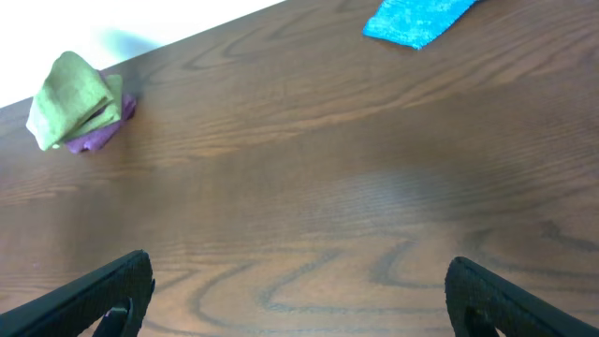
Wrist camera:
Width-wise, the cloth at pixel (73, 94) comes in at 16.9 centimetres.
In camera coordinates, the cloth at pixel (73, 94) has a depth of 55.2 centimetres.
